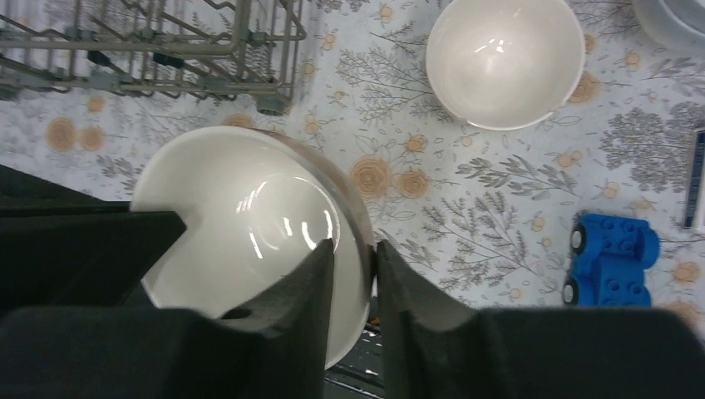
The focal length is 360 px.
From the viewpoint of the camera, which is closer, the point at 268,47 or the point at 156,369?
the point at 156,369

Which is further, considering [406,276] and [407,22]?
[407,22]

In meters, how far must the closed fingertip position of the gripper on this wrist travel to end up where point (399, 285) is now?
0.057

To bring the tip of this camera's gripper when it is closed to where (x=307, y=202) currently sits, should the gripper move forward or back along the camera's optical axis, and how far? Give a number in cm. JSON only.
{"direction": "forward", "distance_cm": 3.5}

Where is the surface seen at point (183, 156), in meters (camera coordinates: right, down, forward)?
(-0.072, -0.020, 0.150)

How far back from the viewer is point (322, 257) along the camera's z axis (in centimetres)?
12.0

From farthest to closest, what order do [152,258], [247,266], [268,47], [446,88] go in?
[268,47] > [446,88] > [247,266] > [152,258]

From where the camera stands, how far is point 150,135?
388mm

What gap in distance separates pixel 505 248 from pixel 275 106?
0.822 feet

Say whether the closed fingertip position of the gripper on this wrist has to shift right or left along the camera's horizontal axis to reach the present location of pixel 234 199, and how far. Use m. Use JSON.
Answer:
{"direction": "left", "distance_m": 0.060}

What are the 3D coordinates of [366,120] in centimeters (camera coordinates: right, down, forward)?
(1.0, -8.2, 35.3)

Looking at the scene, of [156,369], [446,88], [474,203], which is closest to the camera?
[156,369]

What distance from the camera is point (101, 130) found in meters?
0.397

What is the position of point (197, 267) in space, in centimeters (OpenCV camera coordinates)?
(-7.8, 3.1, 17.6)

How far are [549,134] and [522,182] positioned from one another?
0.050 m

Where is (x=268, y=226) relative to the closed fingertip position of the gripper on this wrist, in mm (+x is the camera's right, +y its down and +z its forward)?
(-45, -6, 40)

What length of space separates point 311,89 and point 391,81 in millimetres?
80

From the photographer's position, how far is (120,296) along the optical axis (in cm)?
15.5

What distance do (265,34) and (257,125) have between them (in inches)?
3.47

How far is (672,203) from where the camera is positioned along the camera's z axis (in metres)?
0.311

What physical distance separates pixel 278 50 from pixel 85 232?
11.36 inches

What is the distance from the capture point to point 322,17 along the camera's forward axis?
360mm

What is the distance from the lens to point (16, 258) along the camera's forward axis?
11.8 centimetres

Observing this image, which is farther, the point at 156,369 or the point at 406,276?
the point at 406,276

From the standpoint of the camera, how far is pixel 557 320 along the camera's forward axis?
0.109 feet

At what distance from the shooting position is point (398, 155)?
0.348 metres

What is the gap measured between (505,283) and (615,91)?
0.652 feet
